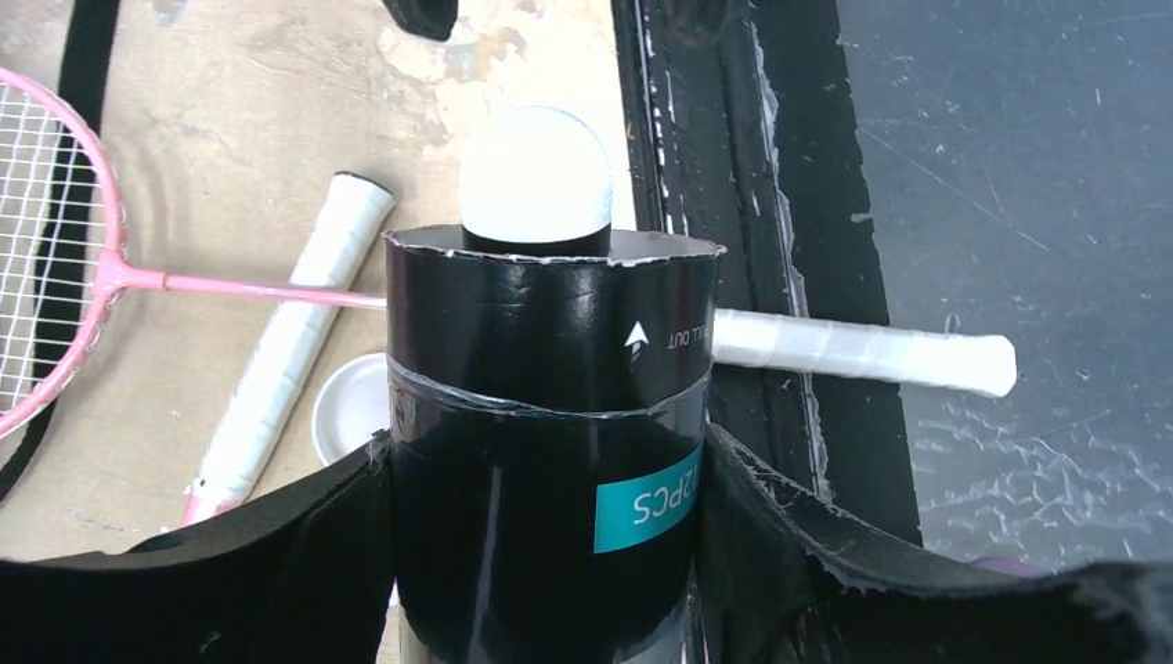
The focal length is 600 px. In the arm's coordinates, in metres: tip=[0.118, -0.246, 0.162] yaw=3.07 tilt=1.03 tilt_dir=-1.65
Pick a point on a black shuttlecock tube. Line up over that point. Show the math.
Black shuttlecock tube: pixel (553, 347)
Going straight down, the gripper lands at: (564, 438)
Error right in the image ≈ 0.000 m
Error up in the image ≈ 0.012 m
Image right, in the arm's axes = (cos(yaw), sin(yaw)) = (cos(3.07), sin(3.07)) = (-0.997, 0.072)
Image up, in the arm's axes = (-sin(yaw), cos(yaw)) = (-0.072, -0.997)
Move = error right * image right + error up * image up = 0.000 * (-0.997, 0.072) + 0.012 * (-0.072, -0.997) = (-0.001, -0.012) m
New position = tip + move = (0.118, -0.246) + (-0.001, -0.012) = (0.117, -0.258) m
Distance to move = sqrt((-0.001)^2 + (-0.012)^2) = 0.012 m
Lined up before the move (within 0.02 m)? 0.012 < 0.02, so yes
